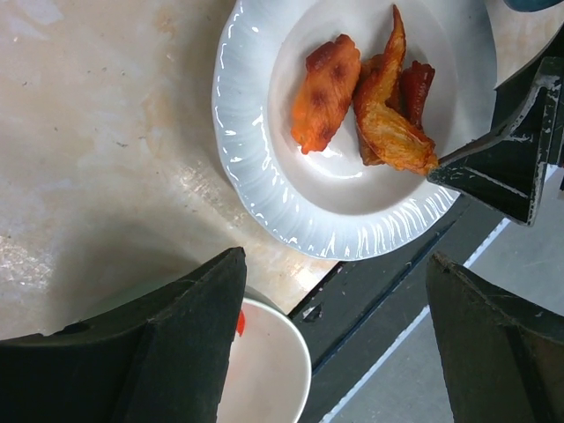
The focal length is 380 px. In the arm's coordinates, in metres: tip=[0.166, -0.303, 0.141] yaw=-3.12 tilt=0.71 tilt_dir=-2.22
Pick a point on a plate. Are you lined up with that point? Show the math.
Plate: at (345, 211)
Where the gripper would land if lowered straight down: (258, 199)
Error right in the picture: about 0.065 m
Error up in the picture: about -0.020 m
Picture right, in the arm's axes = (cos(yaw), sin(yaw)) = (cos(-3.12), sin(-3.12)) = (-1.000, -0.022)
Picture up, in the arm's axes = (-sin(yaw), cos(yaw)) = (0.022, -1.000)
Move = error right * picture right + error up * picture up = 0.065 * (-1.000, -0.022) + (-0.020) * (0.022, -1.000) = (-0.065, 0.019) m
Goal = tip + move = (0.166, -0.303) + (-0.065, 0.019) = (0.101, -0.284) m
Length of the move = sqrt((-0.065)^2 + 0.019^2) = 0.068 m
Lined up (within 0.02 m)? 0.068 >= 0.02, so no
